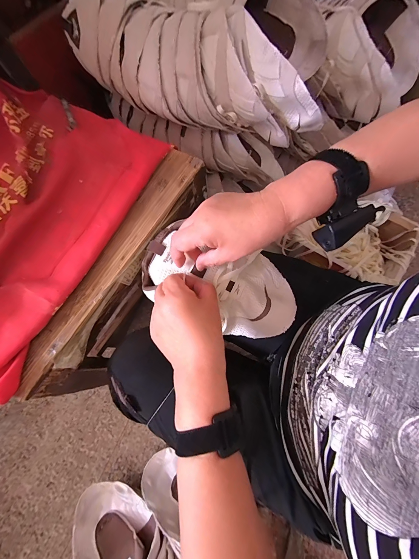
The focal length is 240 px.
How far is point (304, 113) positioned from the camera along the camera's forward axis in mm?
419

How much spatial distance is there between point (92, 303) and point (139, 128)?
0.44 m

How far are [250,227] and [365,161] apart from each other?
0.13m

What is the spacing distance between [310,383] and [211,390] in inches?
4.76

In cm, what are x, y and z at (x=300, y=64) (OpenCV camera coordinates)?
(21.5, -51.0, 58.0)

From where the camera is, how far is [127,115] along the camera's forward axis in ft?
1.85

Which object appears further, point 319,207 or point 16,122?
point 16,122

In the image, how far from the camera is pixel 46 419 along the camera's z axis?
2.350 feet

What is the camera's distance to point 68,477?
67.0 cm

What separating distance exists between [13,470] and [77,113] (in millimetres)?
914

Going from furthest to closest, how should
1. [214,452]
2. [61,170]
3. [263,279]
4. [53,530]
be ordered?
1. [53,530]
2. [61,170]
3. [263,279]
4. [214,452]

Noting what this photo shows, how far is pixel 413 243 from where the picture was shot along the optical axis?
2.234ft

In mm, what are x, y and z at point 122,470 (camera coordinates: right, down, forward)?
(-237, 520, 667)

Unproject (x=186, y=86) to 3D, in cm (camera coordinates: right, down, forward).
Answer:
(-3.8, -32.4, 41.1)

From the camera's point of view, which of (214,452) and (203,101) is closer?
(214,452)

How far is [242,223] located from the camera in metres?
0.25

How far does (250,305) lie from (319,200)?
0.16 meters

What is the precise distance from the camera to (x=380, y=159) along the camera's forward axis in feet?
0.78

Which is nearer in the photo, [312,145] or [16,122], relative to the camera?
[16,122]

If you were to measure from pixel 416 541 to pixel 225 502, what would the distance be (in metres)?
0.13

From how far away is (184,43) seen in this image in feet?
1.27

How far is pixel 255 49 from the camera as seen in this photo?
372 millimetres

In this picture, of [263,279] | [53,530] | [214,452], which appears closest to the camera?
[214,452]
